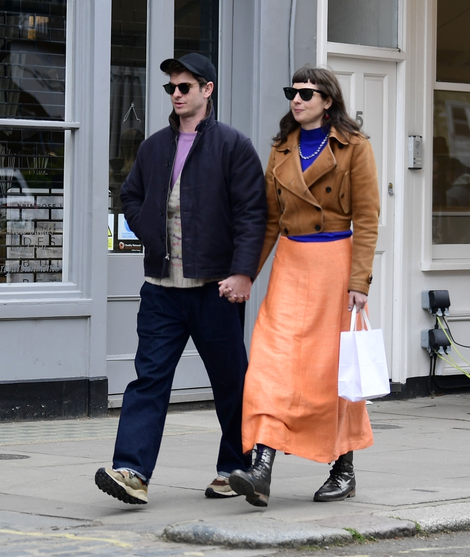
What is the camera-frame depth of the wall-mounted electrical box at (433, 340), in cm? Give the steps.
Edges: (421, 342), (450, 342)
Real size across the line of sight: about 25.5 cm
Size in pixels = 450 - 421 = 29 px
Focal length: about 2150 px
Distance from the camera = focal length * real size / size in pixels = 2150 * 25.5 / 29 = 1890.5 cm
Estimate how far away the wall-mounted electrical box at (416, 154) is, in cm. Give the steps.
Edges: (415, 135), (414, 169)
Real size across the line of sight: about 29.2 cm
Size in pixels = sqrt((415 - 414)^2 + (169 - 135)^2) = 34 px
Distance from the camera = focal length * real size / size in pixels = 2150 * 29.2 / 34 = 1846.5 cm
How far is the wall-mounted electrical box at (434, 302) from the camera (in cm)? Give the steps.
Edges: (421, 302), (450, 302)
Real size across the line of sight: about 24.8 cm
Size in pixels = 450 - 421 = 29 px
Distance from the camera = focal length * real size / size in pixels = 2150 * 24.8 / 29 = 1838.6 cm
